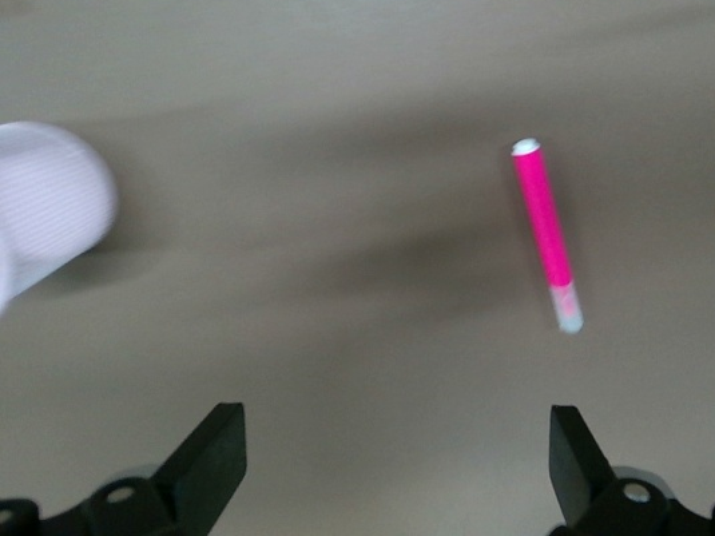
**Question:** how far are the fingertips from the pink marker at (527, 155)?
a) 19 cm b) 6 cm c) 8 cm d) 13 cm
**Answer:** a

